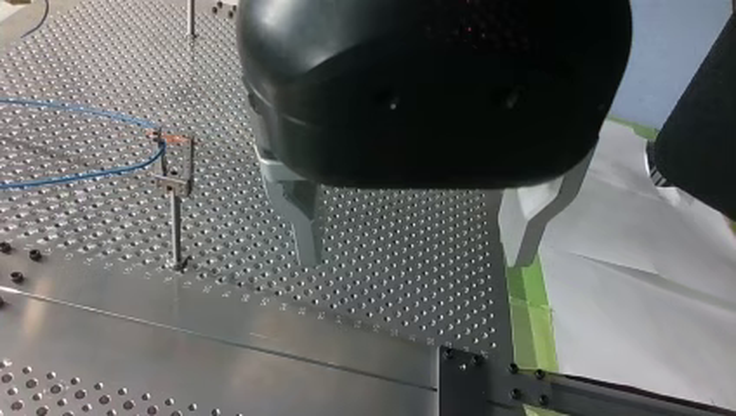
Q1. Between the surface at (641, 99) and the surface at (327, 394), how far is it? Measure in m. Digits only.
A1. 0.923

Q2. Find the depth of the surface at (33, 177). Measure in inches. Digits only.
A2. 23.5

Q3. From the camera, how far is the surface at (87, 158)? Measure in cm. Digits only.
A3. 63.8

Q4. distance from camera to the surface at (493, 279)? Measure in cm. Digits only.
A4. 65.3

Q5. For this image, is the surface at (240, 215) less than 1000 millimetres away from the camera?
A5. yes

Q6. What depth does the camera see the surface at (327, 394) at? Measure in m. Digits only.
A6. 0.492

